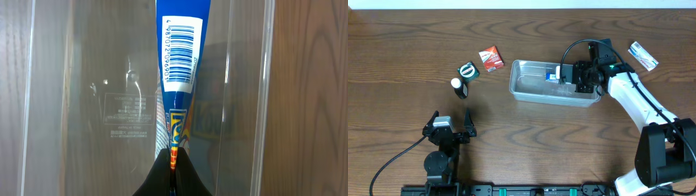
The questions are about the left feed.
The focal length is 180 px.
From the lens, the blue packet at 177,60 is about 8.2 centimeters away.
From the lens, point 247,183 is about 22.5 centimeters away.
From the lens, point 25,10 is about 14.2 centimeters away.
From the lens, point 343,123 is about 28.2 centimeters away.
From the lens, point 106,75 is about 16.5 centimeters away.
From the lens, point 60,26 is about 15.1 centimeters away.
